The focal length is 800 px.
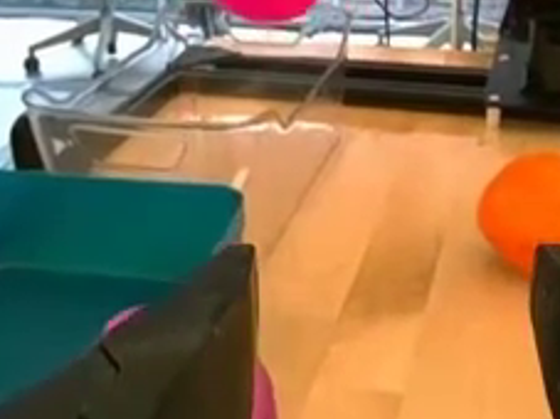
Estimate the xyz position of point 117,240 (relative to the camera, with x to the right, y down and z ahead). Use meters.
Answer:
(-0.099, 0.018, 0.499)

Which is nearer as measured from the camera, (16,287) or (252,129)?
(16,287)

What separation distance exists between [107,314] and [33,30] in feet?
11.181

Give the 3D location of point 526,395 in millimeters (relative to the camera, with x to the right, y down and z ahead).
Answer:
(123, 92, 402)

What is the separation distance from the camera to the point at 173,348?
0.076 m

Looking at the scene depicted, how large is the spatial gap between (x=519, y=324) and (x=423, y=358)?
6.4 centimetres

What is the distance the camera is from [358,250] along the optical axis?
52.7 centimetres

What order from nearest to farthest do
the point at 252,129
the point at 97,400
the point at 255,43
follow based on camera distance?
the point at 97,400 → the point at 252,129 → the point at 255,43

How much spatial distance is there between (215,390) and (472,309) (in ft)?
1.321

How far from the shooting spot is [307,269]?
1.674 feet

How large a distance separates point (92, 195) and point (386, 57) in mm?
402

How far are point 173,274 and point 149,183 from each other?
2.34 inches

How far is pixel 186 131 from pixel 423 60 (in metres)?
0.275

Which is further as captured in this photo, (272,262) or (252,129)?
(252,129)

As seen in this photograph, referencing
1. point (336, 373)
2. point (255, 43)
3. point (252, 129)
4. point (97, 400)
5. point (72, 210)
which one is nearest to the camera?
point (97, 400)

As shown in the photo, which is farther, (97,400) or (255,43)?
(255,43)

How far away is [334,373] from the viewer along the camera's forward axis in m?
0.424

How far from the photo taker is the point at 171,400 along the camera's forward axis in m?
0.069

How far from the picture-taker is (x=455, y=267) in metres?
0.501

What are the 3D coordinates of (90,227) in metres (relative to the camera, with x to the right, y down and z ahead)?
(-0.116, 0.011, 0.501)

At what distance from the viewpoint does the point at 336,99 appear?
73.9cm

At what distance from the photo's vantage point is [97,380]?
0.071 m

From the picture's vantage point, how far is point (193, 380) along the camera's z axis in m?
0.075
